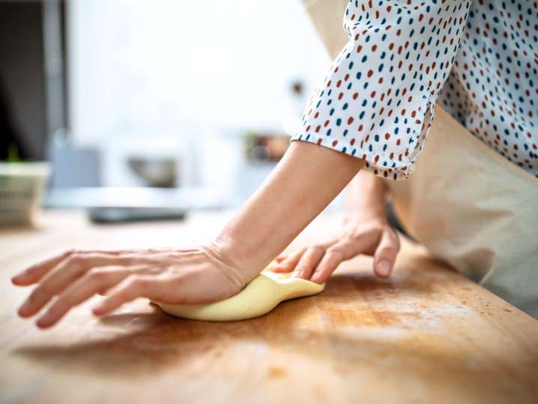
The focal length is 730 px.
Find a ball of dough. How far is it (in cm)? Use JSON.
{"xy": [249, 299], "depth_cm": 55.9}
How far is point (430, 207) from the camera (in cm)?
76.9
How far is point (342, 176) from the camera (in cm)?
58.1
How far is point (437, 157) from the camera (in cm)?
73.3
